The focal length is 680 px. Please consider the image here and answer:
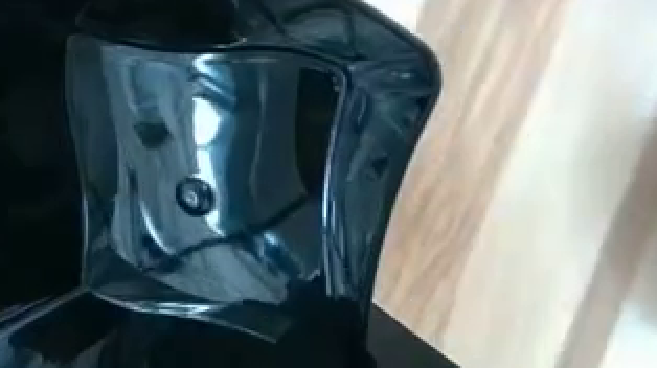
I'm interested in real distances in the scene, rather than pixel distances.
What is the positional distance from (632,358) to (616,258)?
0.037 metres

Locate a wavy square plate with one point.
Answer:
(153, 210)

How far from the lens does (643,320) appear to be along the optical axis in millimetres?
245

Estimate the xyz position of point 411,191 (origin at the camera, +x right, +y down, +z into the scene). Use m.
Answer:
(0.027, 0.003, 0.227)

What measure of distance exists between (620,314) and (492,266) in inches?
2.01

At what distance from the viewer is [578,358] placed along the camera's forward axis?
0.241 meters

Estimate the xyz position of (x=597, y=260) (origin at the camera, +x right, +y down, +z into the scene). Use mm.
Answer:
(93, 27, 240)

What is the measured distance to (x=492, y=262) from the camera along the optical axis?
23.3cm

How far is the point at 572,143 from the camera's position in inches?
9.30

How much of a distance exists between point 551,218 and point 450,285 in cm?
4.2

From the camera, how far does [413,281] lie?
22.8 centimetres

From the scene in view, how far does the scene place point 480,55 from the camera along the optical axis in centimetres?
22.9

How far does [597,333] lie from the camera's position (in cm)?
24.2

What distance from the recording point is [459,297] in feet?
0.760

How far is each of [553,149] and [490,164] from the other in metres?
0.023
